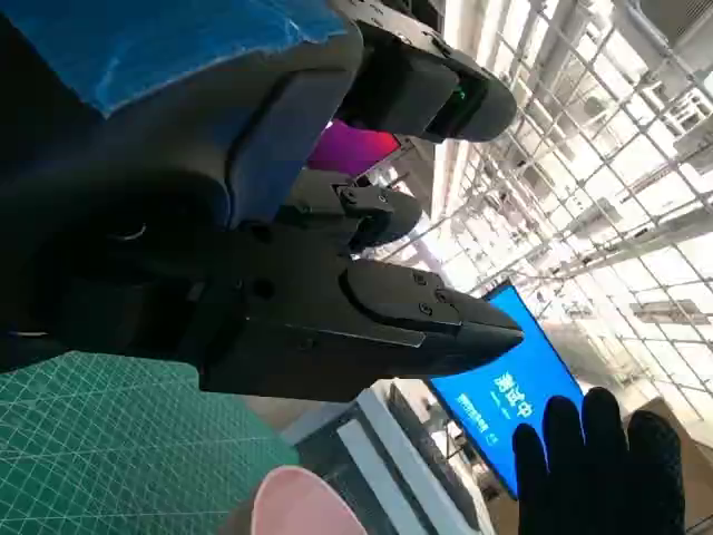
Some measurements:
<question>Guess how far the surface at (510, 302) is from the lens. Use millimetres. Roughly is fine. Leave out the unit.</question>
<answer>1193</answer>
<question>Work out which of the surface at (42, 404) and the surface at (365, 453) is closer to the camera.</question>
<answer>surface at (42, 404)</answer>
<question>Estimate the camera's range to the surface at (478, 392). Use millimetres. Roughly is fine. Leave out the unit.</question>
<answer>1211</answer>
